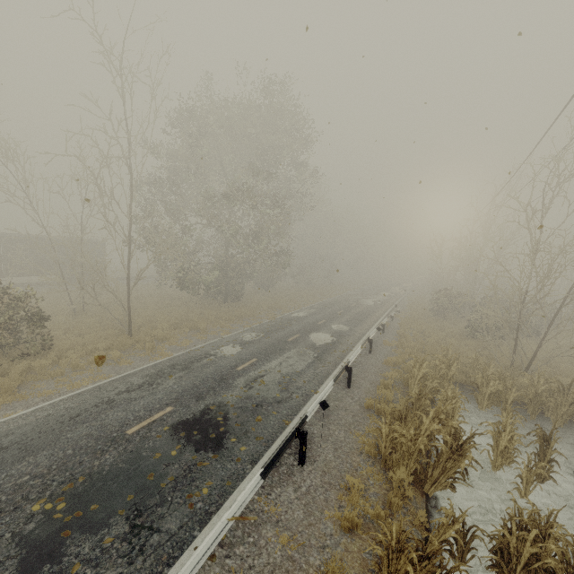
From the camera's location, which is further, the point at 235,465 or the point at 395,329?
the point at 395,329

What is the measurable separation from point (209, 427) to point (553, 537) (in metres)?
7.61

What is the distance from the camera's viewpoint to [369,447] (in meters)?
8.30

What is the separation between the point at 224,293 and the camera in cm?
2669

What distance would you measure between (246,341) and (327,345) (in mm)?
4705

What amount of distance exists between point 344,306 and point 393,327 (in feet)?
24.0

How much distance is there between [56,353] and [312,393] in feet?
38.5

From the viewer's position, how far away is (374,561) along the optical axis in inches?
187

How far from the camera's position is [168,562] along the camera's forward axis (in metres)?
4.80

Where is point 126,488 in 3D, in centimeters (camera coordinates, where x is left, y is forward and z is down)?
(339, 609, 427)

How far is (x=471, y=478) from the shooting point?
7930 mm

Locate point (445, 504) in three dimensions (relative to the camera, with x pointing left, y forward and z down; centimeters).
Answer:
(-386, 700, 531)

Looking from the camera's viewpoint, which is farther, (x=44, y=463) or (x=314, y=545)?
(x=44, y=463)

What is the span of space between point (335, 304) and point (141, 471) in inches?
1007

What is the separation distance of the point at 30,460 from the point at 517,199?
20283 mm

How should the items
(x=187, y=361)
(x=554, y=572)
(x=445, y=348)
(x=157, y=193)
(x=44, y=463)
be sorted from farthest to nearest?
(x=157, y=193), (x=445, y=348), (x=187, y=361), (x=44, y=463), (x=554, y=572)

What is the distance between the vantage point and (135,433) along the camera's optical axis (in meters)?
7.81

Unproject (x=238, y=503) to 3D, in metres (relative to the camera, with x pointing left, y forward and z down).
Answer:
(0.88, 5.18, 3.91)

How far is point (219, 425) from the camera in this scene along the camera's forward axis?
845 cm

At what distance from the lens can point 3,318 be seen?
1150 centimetres

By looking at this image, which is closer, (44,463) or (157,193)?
(44,463)

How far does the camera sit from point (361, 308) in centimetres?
2936

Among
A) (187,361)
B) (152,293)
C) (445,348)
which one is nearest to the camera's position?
(187,361)
